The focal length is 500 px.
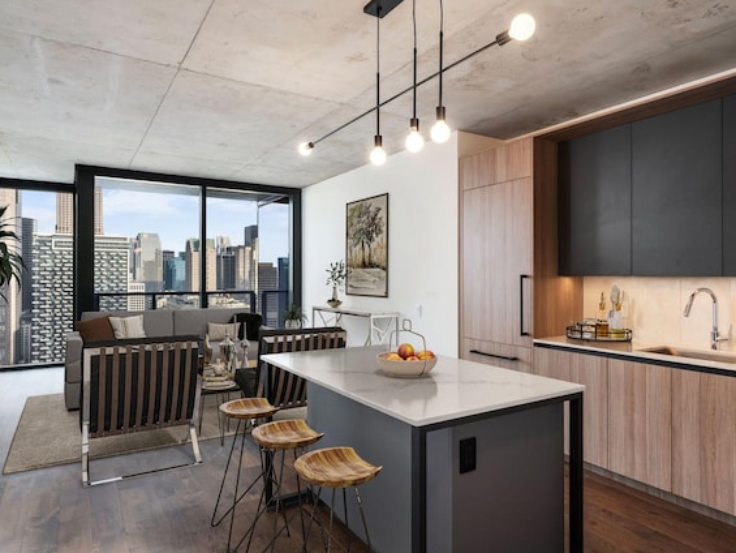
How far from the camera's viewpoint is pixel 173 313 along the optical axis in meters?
6.16

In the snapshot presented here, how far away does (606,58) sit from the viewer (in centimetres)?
299

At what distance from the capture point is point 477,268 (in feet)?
13.8

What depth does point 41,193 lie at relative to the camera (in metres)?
6.91

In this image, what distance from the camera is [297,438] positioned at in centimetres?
215

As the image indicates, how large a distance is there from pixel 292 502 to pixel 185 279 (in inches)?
190

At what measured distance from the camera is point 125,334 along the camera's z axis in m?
5.37

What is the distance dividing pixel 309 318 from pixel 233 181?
2.20 m

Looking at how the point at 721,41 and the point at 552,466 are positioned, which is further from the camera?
the point at 721,41

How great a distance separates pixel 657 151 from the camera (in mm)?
3202

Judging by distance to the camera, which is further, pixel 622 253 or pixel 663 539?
pixel 622 253

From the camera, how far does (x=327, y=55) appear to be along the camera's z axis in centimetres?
303

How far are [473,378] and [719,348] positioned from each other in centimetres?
191

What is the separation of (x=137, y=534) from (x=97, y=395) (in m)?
0.98

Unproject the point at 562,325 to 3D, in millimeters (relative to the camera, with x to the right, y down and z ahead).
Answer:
(1507, 379, 3874)

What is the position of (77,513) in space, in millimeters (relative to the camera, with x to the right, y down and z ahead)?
(-1576, 1283, 2741)

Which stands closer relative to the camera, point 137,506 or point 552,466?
point 552,466

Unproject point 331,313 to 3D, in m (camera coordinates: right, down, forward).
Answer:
(-0.48, 0.49, 6.60)

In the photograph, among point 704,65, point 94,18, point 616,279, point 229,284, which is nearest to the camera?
point 94,18

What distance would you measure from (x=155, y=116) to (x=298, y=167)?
2112 millimetres

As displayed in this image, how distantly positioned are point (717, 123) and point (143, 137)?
4611 mm

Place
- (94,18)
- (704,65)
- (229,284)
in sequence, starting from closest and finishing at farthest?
(94,18) < (704,65) < (229,284)

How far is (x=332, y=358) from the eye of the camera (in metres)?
2.77
